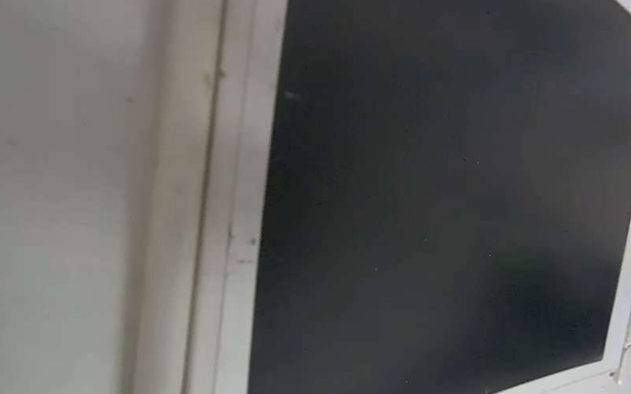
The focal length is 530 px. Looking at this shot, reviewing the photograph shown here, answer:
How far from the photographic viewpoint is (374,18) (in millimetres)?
122

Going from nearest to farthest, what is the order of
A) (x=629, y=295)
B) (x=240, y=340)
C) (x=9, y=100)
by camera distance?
(x=9, y=100) < (x=240, y=340) < (x=629, y=295)

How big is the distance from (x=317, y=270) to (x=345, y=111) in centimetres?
3.3

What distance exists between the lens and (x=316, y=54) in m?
0.113

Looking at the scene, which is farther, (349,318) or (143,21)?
(349,318)

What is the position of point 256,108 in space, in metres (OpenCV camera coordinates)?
(-0.011, -0.015, 0.107)

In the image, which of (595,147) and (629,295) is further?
(629,295)

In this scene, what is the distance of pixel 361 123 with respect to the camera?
123 millimetres

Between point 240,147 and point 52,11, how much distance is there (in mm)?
35

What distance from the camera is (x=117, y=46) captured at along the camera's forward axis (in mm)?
90

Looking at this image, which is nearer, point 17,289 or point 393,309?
point 17,289

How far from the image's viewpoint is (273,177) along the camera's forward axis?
110 millimetres

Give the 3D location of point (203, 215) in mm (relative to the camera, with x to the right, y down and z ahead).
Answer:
(-20, 4, 102)

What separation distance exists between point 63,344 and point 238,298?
0.032m

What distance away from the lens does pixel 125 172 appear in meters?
0.093

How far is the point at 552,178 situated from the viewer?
0.608 feet

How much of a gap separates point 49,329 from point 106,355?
1.0 cm

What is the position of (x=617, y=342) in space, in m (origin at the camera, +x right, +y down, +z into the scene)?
(0.157, 0.071, 0.255)

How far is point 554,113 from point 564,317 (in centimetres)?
8.2

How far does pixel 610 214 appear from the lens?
0.741 feet

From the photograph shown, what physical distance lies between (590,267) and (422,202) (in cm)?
12.5

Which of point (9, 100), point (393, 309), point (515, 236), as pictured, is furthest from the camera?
point (515, 236)

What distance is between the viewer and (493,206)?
16.2 cm
